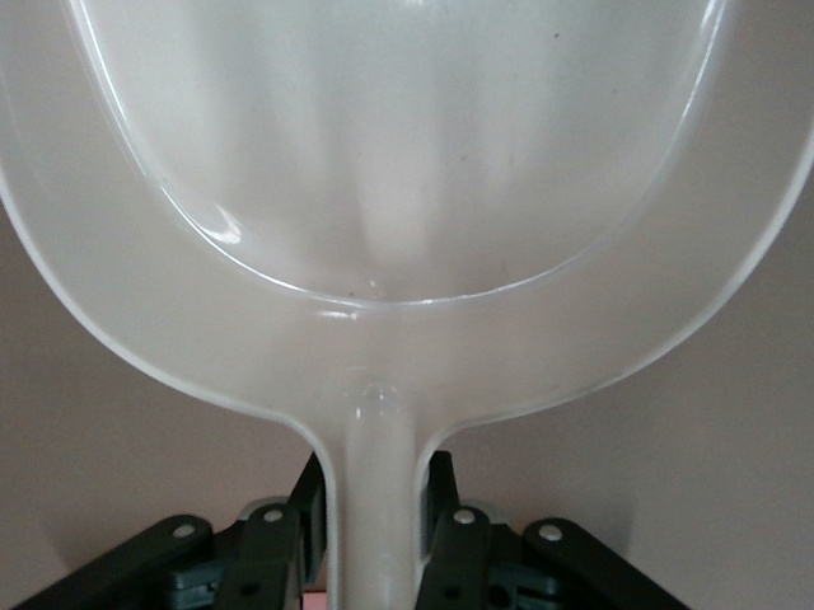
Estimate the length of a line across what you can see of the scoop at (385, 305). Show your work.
Physical size: about 17.0 cm
Edge pixels: (66, 305), (720, 305)
Size in pixels = 720 - 66 = 654 px
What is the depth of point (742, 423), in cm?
24.3
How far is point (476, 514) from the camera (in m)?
0.12
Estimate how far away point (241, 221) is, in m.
0.17
